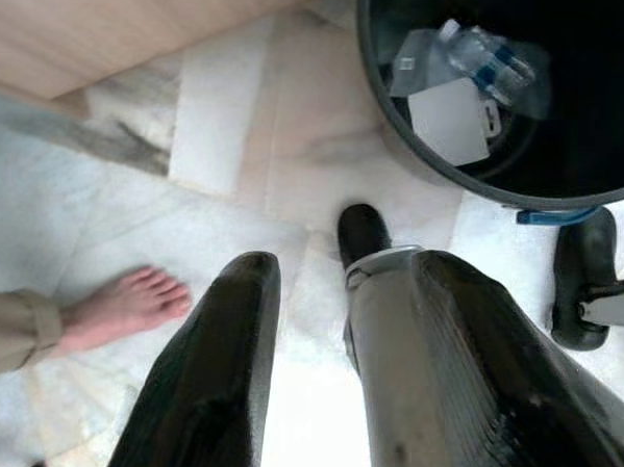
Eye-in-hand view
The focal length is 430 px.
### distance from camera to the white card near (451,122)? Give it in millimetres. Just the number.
543

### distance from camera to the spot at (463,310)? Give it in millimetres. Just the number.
71

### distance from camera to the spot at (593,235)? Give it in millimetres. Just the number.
556

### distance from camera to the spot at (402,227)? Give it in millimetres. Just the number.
607

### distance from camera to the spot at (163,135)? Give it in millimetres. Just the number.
640

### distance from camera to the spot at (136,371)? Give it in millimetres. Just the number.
659

